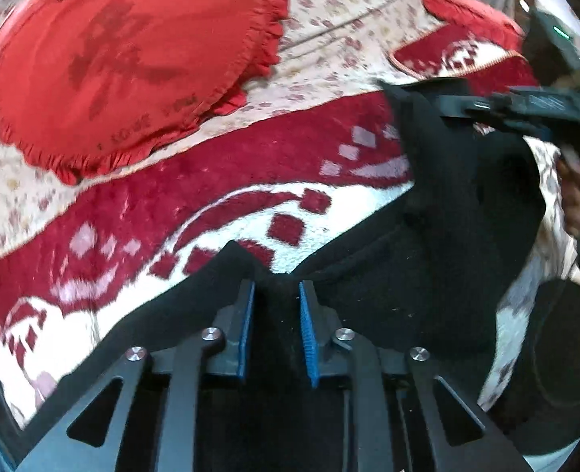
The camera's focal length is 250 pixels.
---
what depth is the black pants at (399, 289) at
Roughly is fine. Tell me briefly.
The depth of the black pants at (399, 289) is 121mm.
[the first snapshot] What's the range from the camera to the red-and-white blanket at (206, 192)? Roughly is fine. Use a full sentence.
From where the picture was taken, the red-and-white blanket at (206, 192) is about 179mm away.
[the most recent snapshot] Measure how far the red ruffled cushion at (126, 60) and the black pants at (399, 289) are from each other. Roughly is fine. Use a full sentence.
The distance from the red ruffled cushion at (126, 60) to the black pants at (399, 289) is 305mm.
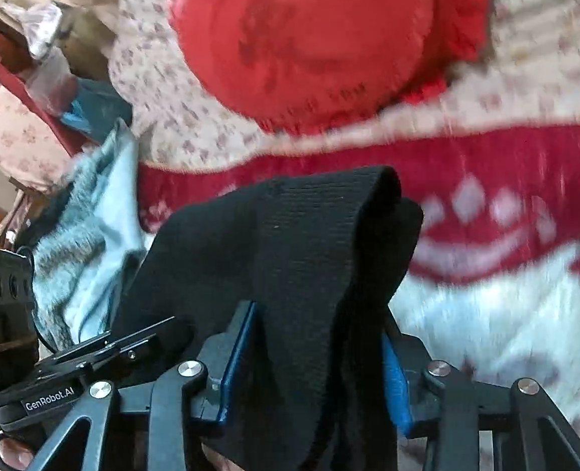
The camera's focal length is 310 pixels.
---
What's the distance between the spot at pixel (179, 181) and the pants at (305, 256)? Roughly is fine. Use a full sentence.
The segment joining the spot at pixel (179, 181) and the pants at (305, 256) has a length of 504mm.
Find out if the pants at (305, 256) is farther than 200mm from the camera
no
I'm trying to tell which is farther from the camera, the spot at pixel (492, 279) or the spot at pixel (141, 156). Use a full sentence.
Checking the spot at pixel (492, 279) against the spot at pixel (141, 156), the farther from the camera turns out to be the spot at pixel (141, 156).
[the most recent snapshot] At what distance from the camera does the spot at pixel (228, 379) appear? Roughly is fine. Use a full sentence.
Along the camera's viewing axis, the spot at pixel (228, 379) is 75mm out.
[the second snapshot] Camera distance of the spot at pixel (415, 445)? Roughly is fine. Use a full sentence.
From the lens, the spot at pixel (415, 445) is about 123mm away.
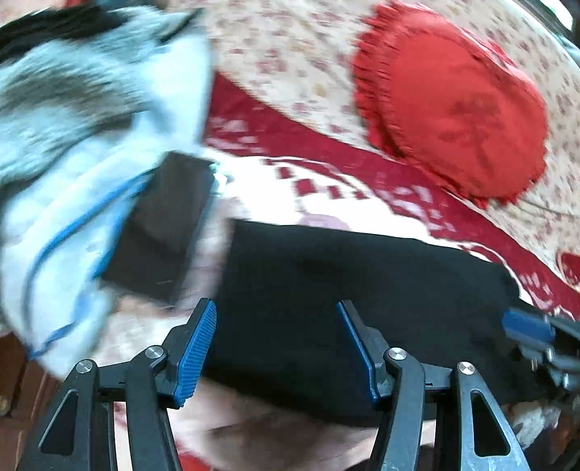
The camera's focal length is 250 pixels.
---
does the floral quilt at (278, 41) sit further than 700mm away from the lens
no
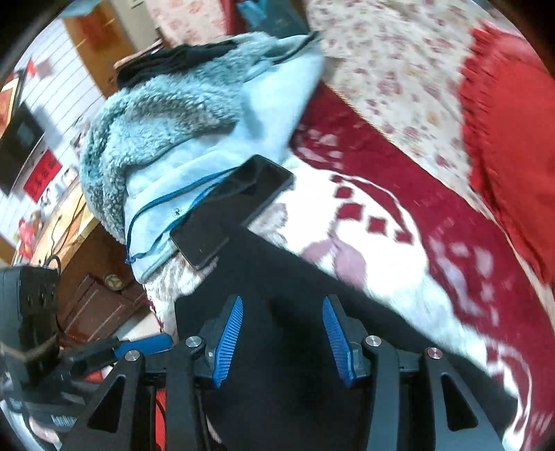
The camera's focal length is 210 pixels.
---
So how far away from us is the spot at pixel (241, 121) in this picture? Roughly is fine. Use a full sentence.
The estimated depth of the spot at pixel (241, 121) from the camera is 263mm.
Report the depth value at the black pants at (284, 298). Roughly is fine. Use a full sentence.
Measured from the camera, the black pants at (284, 298) are 151mm away.
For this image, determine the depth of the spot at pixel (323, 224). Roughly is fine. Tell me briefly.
The spot at pixel (323, 224) sits 208mm from the camera.
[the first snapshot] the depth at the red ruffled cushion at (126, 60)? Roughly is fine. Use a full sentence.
The distance from the camera to the red ruffled cushion at (126, 60) is 161mm.
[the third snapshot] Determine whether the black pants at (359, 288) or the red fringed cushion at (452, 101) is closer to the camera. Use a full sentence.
Between the black pants at (359, 288) and the red fringed cushion at (452, 101), the lens is nearest to the black pants.
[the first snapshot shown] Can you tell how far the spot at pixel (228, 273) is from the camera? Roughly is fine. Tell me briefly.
The spot at pixel (228, 273) sits 127mm from the camera.
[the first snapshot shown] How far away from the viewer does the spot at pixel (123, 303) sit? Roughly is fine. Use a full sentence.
The spot at pixel (123, 303) lies at roughly 133mm from the camera.
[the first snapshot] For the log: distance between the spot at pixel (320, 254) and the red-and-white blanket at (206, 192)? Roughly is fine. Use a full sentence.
The Euclidean distance from the spot at pixel (320, 254) to the red-and-white blanket at (206, 192) measures 100mm.
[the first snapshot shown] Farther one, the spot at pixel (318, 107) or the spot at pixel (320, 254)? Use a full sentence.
Ranking the spot at pixel (318, 107) and the spot at pixel (320, 254) by depth, the farther comes out as the spot at pixel (318, 107).
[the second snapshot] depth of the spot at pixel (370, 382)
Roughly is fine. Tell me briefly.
The spot at pixel (370, 382) is at a depth of 85mm.
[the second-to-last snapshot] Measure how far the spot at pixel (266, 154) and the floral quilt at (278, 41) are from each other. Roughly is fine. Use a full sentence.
The vector from the spot at pixel (266, 154) to the floral quilt at (278, 41) has a length of 313mm.
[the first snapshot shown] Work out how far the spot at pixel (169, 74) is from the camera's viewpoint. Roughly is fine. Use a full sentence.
In camera coordinates, the spot at pixel (169, 74) has a depth of 202mm.
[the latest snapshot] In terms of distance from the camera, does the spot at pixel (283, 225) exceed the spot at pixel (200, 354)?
yes
